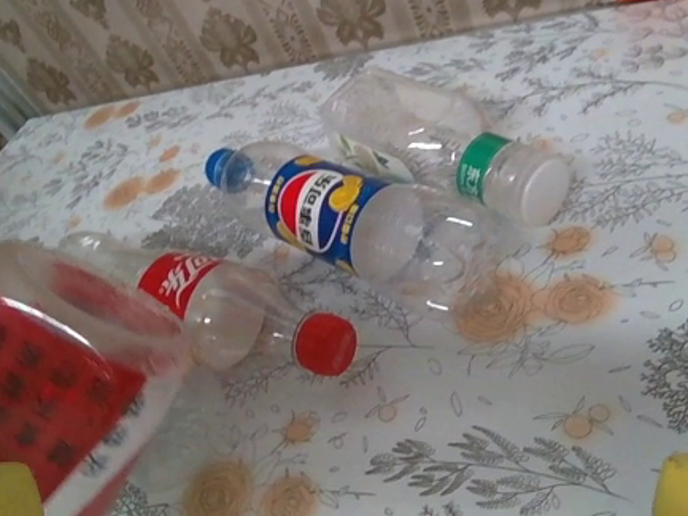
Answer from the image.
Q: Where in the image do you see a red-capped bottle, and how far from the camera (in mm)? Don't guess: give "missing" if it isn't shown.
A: (232, 316), 333 mm
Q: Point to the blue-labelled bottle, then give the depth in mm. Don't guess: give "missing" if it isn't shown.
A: (336, 213), 333 mm
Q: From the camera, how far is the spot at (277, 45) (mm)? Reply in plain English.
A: The spot at (277, 45) appears at a camera distance of 618 mm.
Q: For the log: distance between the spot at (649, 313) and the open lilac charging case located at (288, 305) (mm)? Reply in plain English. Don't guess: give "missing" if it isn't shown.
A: missing
